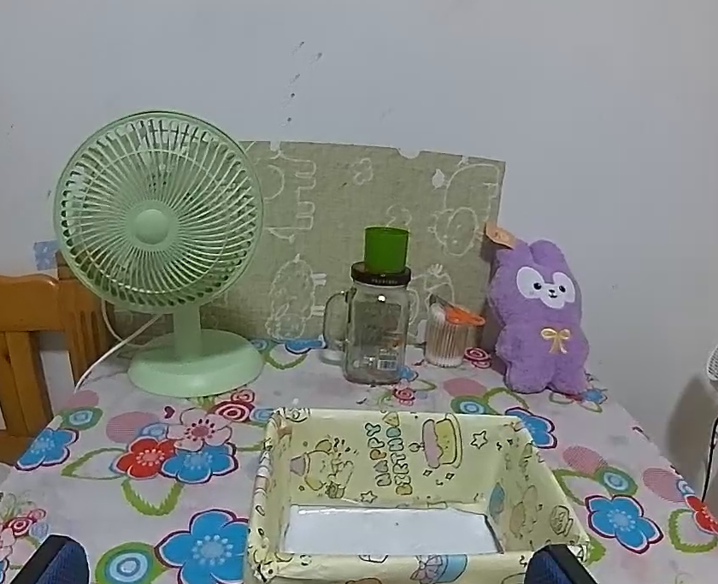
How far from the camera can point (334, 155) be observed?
0.698 meters

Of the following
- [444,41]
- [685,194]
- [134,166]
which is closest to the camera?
[134,166]

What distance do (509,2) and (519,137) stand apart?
20.2 cm

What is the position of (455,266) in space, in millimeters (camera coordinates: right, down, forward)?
(139, -39, 757)

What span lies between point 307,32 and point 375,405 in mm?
491

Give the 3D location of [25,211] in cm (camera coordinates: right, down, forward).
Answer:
(-48.3, -14.0, 66.2)

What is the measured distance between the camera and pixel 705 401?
868mm

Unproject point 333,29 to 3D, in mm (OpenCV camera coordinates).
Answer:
(-25, -356, 647)

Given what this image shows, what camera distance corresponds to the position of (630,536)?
39.0 cm

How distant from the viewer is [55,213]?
468 millimetres

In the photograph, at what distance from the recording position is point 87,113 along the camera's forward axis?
2.091ft

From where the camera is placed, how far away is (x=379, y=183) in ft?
2.342

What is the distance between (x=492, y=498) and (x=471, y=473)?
0.028m

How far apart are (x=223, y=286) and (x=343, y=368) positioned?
20.9 cm

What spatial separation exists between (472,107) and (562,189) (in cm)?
18.0

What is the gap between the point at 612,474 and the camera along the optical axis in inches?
19.00

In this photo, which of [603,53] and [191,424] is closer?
[191,424]

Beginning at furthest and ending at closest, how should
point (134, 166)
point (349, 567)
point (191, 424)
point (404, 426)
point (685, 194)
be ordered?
point (685, 194)
point (191, 424)
point (134, 166)
point (404, 426)
point (349, 567)

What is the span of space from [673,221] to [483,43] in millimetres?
417

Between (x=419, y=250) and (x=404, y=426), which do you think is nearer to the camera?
(x=404, y=426)

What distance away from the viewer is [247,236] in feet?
1.717

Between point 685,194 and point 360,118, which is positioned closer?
point 360,118

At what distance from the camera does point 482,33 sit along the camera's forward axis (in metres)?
0.663
